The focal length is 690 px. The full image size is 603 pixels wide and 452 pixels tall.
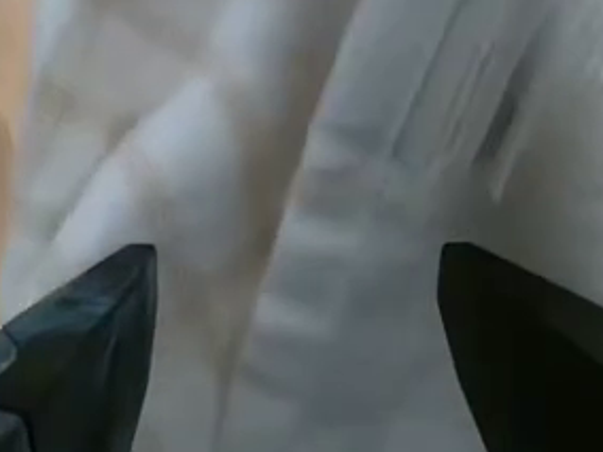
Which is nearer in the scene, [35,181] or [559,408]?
[559,408]

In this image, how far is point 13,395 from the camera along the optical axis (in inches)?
2.33

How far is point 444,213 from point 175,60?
0.05m

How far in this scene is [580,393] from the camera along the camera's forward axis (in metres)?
0.08

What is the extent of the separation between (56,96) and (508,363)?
3.13 inches

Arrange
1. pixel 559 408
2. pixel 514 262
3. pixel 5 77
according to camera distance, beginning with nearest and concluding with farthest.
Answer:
pixel 559 408 → pixel 514 262 → pixel 5 77

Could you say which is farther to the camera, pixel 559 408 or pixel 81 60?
pixel 81 60

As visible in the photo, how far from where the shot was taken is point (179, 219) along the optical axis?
0.364ft

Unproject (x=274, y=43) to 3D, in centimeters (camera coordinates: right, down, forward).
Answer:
(-0.4, -2.9, 10.5)

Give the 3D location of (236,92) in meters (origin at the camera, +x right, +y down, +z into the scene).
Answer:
(-0.010, -0.021, 0.107)

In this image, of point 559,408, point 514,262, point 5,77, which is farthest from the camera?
point 5,77

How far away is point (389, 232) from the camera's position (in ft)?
0.34

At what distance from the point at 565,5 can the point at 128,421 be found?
0.255ft

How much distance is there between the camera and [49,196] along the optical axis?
113 millimetres

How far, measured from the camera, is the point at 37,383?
2.43 inches

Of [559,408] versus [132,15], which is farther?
[132,15]

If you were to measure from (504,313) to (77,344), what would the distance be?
2.05 inches

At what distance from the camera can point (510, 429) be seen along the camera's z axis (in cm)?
9.0

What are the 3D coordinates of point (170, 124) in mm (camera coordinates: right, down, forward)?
(-21, -16, 107)

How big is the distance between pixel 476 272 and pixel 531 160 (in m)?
0.02

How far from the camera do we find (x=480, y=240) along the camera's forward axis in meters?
0.11

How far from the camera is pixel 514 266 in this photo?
0.10m
